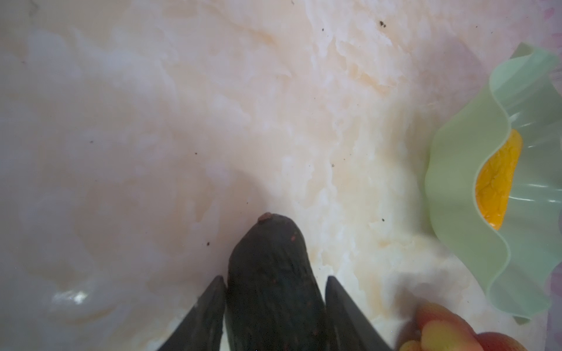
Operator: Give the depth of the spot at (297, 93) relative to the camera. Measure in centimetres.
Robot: 13.5 cm.
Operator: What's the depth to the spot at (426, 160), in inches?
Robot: 8.1 in.
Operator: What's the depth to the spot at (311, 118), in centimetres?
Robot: 14.1 cm.
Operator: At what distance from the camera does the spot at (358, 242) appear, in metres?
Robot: 0.163 m.
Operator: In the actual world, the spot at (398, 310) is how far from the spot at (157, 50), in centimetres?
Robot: 26.8 cm.
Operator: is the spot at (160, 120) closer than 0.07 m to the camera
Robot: Nope.
